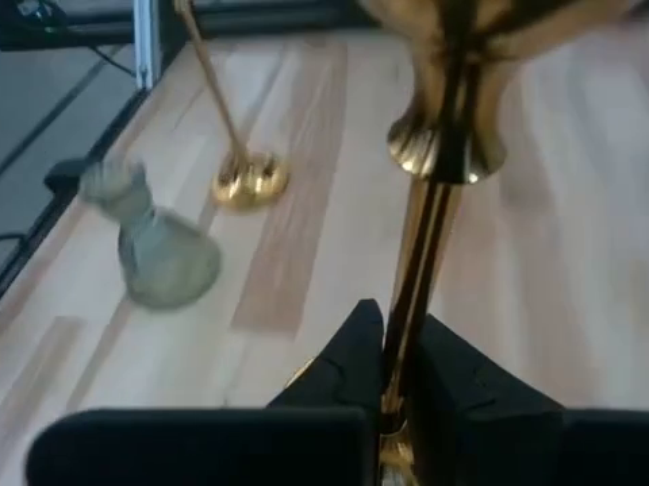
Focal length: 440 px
i need the depth for the spot at [169, 331]
A) 45.1cm B) 28.9cm C) 70.2cm
-> B
Estimate how far the spot at [525, 319] lies from the spot at [595, 389] in the physical scene.
A) 9.6cm B) 2.7cm C) 17.9cm D) 5.1cm
-> D
From the camera's point of view, which is nearer: the spot at [595, 389] or the spot at [2, 209]?
A) the spot at [595, 389] B) the spot at [2, 209]
-> A
The spot at [323, 130] closer than the spot at [99, 315]?
A) Yes B) No
-> B
please estimate depth for the spot at [525, 319]
A) 25.2cm B) 15.2cm
-> A
